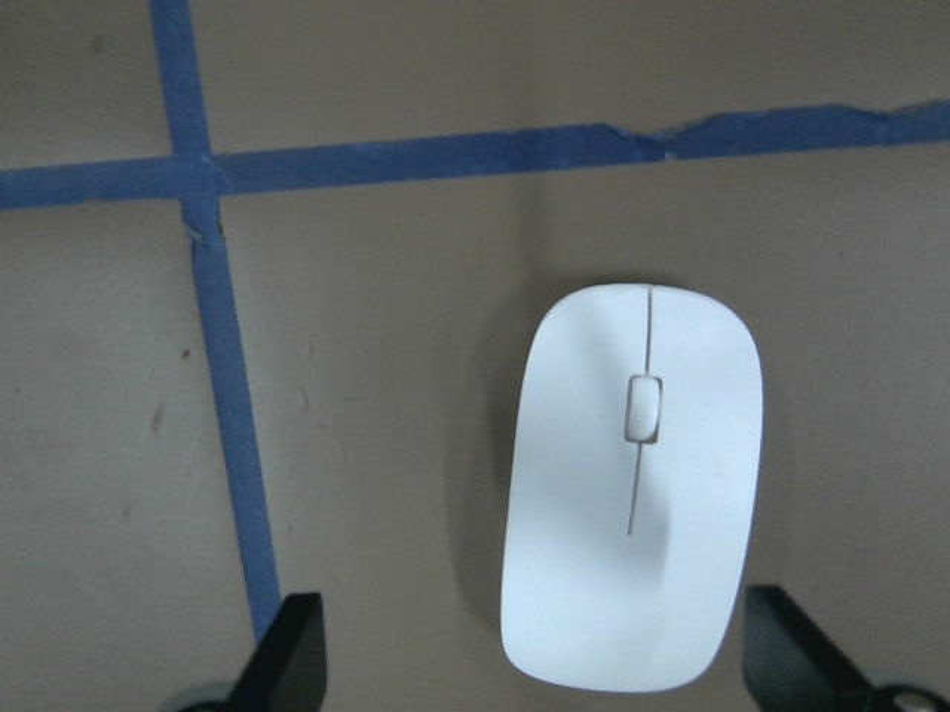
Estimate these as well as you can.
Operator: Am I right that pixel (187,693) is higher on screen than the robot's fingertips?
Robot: no
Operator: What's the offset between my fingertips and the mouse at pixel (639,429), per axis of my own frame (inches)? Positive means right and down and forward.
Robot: (+1.0, -1.6, +0.3)
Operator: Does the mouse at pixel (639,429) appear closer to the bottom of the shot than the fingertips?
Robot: no
